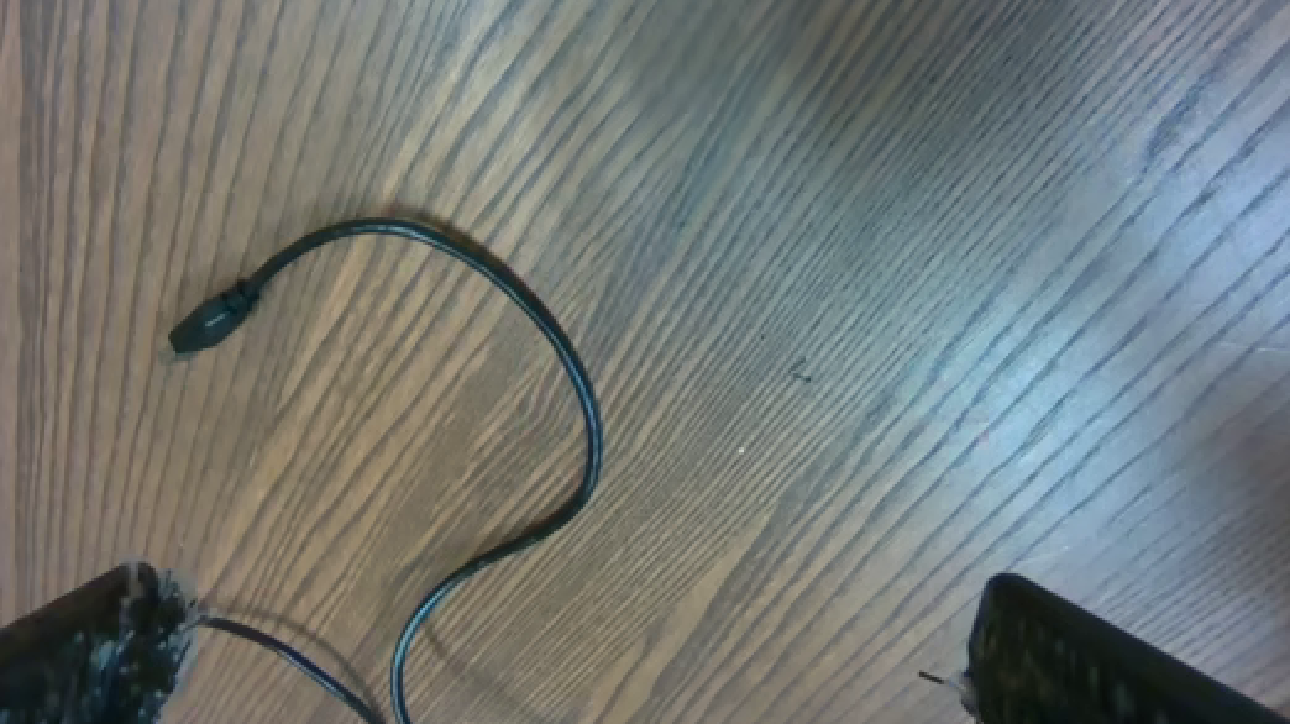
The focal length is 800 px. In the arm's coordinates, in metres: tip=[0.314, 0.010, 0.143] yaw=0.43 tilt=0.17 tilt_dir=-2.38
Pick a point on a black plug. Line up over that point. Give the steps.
Black plug: at (216, 317)
Going straight down, the gripper lands at: (675, 192)
Gap right in the picture ≈ -0.156 m
Gap up in the picture ≈ -0.055 m
Picture right, in the arm's axes = (cos(yaw), sin(yaw)) = (cos(0.43), sin(0.43)) = (0.909, 0.417)
Picture up, in the arm's axes = (-sin(yaw), cos(yaw)) = (-0.417, 0.909)
Move = gap right * picture right + gap up * picture up = -0.156 * (0.909, 0.417) + (-0.055) * (-0.417, 0.909) = (-0.119, -0.115) m
Goal = tip + move = (0.314, 0.010) + (-0.119, -0.115) = (0.195, -0.105) m
Distance to move = sqrt((-0.119)^2 + (-0.115)^2) = 0.165 m
Lined up before the move (within 0.02 m)? 0.165 >= 0.02, so no
